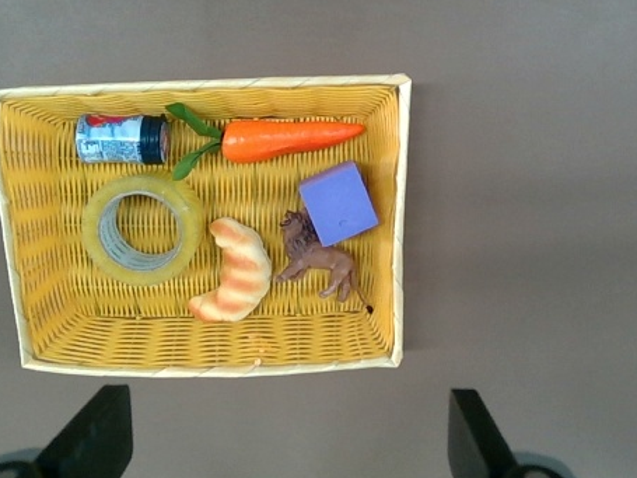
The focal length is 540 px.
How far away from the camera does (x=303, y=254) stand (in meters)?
0.562

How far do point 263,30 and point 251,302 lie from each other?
0.278 metres

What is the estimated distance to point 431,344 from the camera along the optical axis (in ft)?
2.068

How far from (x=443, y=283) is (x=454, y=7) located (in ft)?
0.966

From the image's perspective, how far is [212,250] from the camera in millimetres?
593

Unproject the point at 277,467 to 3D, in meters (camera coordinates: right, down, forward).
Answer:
(-0.049, 0.275, 0.673)

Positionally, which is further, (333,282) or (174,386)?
(174,386)

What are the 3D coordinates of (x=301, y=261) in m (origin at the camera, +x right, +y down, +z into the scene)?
(-0.017, 0.023, 0.563)

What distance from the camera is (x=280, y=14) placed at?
530 millimetres

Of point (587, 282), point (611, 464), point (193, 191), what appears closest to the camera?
point (193, 191)

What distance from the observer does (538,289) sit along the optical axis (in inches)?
24.13

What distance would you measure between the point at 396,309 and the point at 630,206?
290 mm

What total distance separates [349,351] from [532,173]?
273mm

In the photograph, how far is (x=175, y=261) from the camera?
543mm

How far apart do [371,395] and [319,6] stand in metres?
0.438

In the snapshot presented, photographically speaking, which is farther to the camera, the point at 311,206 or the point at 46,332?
the point at 46,332

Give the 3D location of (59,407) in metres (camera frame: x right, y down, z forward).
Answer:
(-0.301, 0.195, 0.646)

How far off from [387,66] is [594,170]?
0.253 m

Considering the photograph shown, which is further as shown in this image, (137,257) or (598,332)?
(598,332)

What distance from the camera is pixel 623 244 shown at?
1.968ft

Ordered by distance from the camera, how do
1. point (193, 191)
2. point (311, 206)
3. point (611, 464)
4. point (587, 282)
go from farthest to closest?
1. point (611, 464)
2. point (587, 282)
3. point (193, 191)
4. point (311, 206)

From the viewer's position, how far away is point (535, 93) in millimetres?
554

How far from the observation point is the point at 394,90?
503 mm
